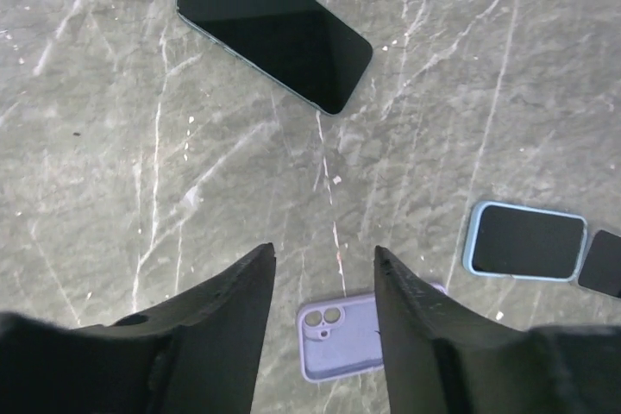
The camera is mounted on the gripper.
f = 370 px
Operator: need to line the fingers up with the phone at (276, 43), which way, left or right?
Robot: left
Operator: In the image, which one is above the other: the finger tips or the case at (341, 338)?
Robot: the finger tips
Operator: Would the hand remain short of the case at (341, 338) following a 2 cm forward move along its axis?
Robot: yes
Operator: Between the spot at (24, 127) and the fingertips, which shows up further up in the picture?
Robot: the spot at (24, 127)
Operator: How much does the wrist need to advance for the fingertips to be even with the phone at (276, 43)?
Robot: about 20.3 cm
